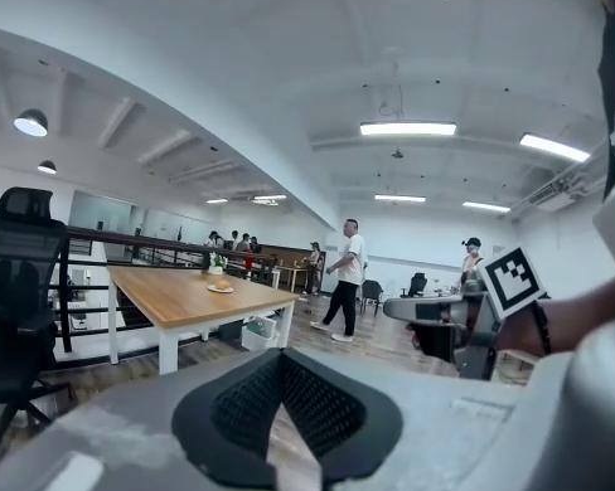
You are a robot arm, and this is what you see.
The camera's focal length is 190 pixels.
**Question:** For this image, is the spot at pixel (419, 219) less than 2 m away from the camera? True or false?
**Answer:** False

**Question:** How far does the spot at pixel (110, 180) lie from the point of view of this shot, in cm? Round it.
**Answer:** 391 cm from the camera.

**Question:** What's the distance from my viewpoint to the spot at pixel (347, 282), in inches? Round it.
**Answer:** Roughly 105 in.

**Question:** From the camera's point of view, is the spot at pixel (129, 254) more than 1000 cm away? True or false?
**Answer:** False

